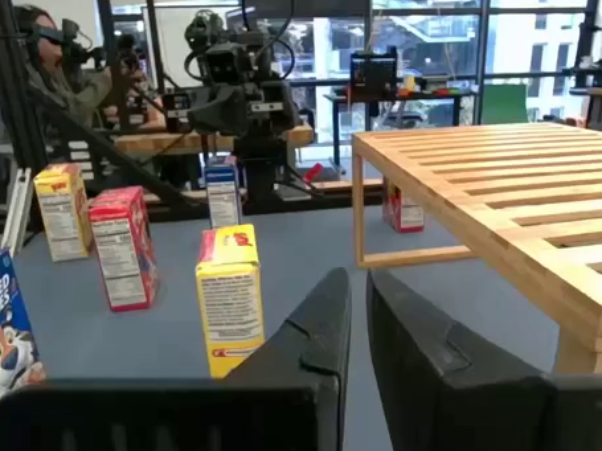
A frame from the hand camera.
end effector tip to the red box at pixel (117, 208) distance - 394 millimeters
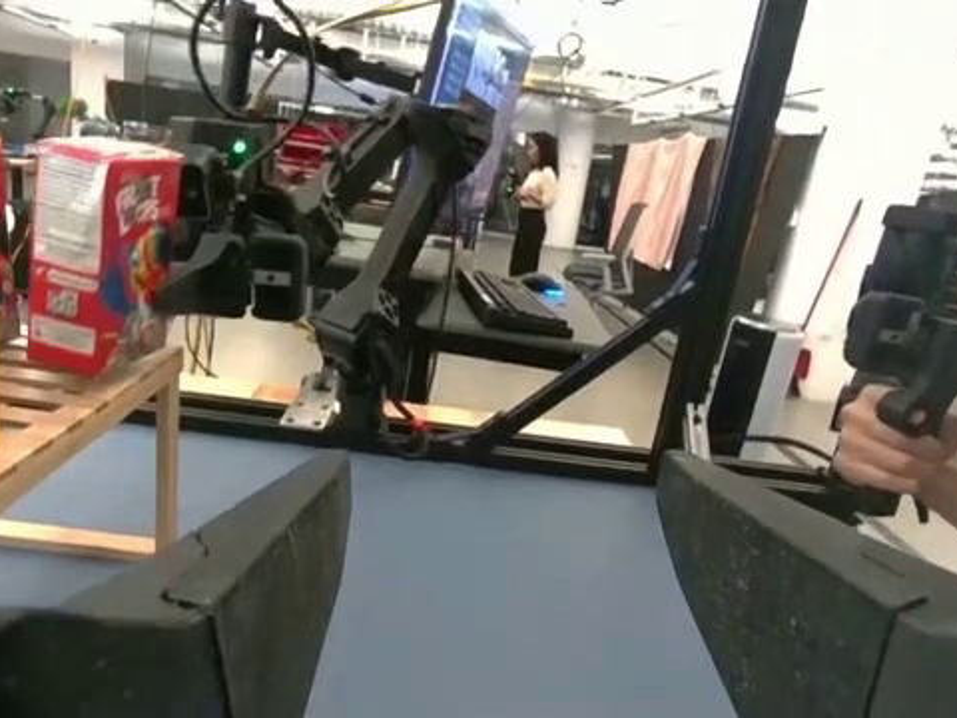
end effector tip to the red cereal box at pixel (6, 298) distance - 401 millimeters
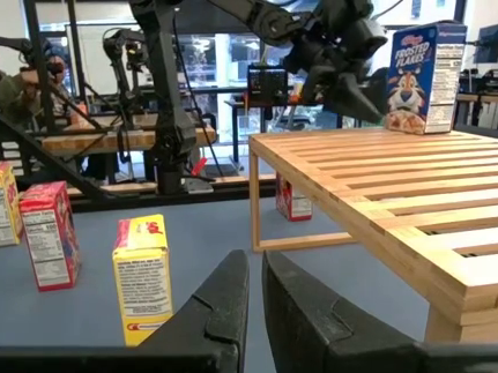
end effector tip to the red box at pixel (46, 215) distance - 392 millimeters
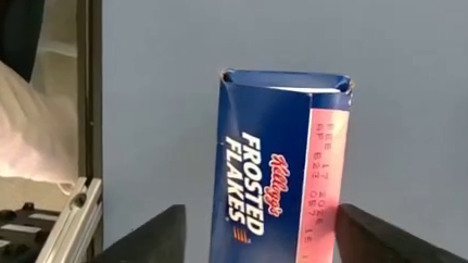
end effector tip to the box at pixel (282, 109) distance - 36 millimeters
